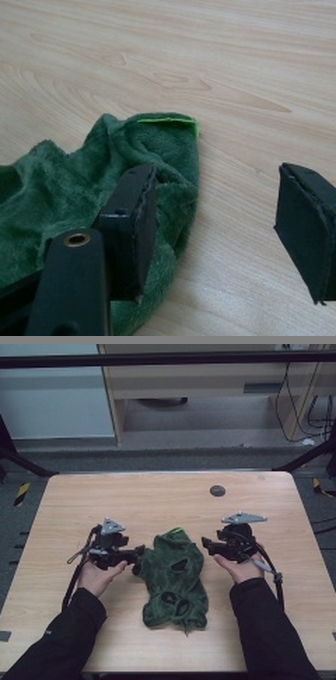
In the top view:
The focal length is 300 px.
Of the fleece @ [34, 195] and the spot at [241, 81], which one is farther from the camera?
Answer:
the spot at [241, 81]
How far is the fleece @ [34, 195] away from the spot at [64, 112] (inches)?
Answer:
3.9 inches
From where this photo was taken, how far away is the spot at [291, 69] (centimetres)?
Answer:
25.4 centimetres
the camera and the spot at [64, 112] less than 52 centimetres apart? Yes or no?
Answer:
yes
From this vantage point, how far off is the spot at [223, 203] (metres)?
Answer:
0.195 metres
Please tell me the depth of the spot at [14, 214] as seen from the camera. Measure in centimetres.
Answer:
19.5 centimetres
